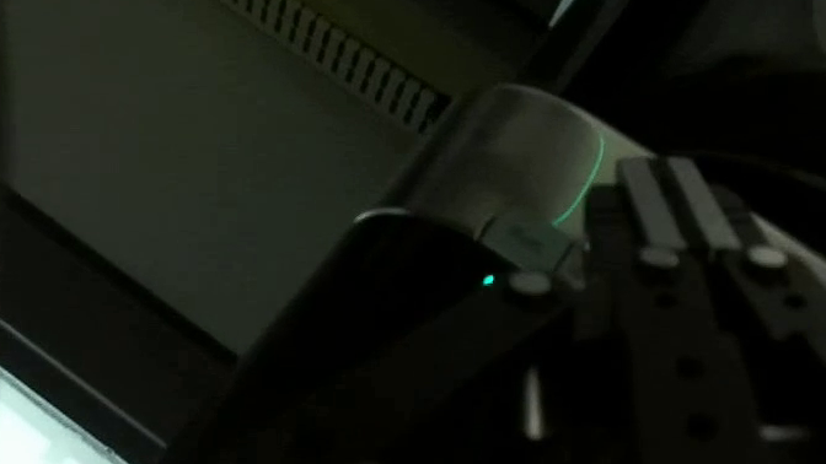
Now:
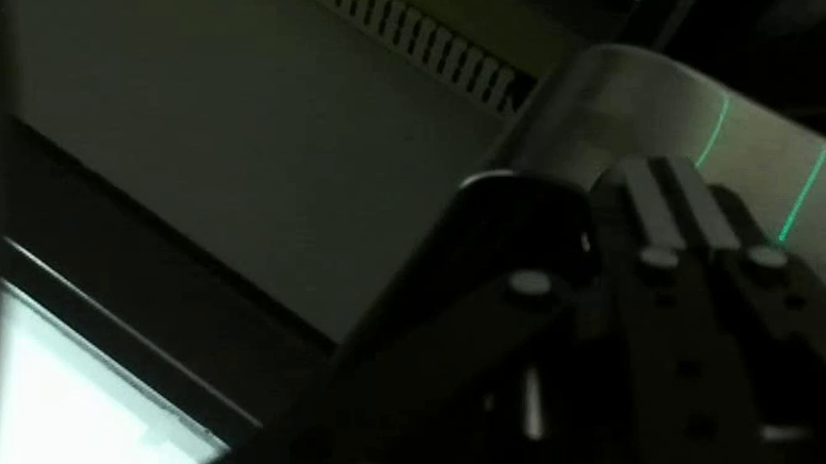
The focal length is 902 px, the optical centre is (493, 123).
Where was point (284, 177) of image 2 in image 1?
[201, 191]
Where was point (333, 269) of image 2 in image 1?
[248, 286]
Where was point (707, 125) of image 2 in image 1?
[594, 172]
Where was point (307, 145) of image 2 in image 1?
[227, 159]
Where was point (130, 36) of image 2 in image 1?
[46, 41]
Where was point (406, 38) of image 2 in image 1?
[332, 54]
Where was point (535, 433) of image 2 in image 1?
on the gripper
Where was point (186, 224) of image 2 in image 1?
[96, 237]
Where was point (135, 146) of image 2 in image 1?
[46, 156]
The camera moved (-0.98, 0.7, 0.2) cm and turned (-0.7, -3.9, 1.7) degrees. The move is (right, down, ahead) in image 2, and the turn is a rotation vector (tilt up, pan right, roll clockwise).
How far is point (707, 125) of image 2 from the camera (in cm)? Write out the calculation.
Match in image 1: (594, 172)
Lens distortion: small
With the camera's turn undone = (594, 172) rotated by (0.7, 3.9, -1.7) degrees = (658, 157)
Parallax in x = 658 − 707 = -49 px
Pixels from centre = 658 − 493 = 165 px
Depth = (focal length × move right − pixels from centre × move ahead) ÷ parallax = (902 × (-0.98) − 165 × 0.2) ÷ (-49) = (-883.96 − 33) ÷ (-49) = -916.96 ÷ (-49) = 18.7 cm
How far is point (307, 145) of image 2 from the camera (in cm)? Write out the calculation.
Match in image 1: (227, 159)
Lens distortion: small
With the camera's turn undone = (227, 159) rotated by (0.7, 3.9, -1.7) degrees = (294, 154)
Parallax in x = 294 − 307 = -13 px
Pixels from centre = 294 − 493 = -199 px
Depth = (focal length × move right − pixels from centre × move ahead) ÷ parallax = (902 × (-0.98) − (-199) × 0.2) ÷ (-13) = (-883.96 − (-39.8)) ÷ (-13) = -844.16 ÷ (-13) = 64.9 cm
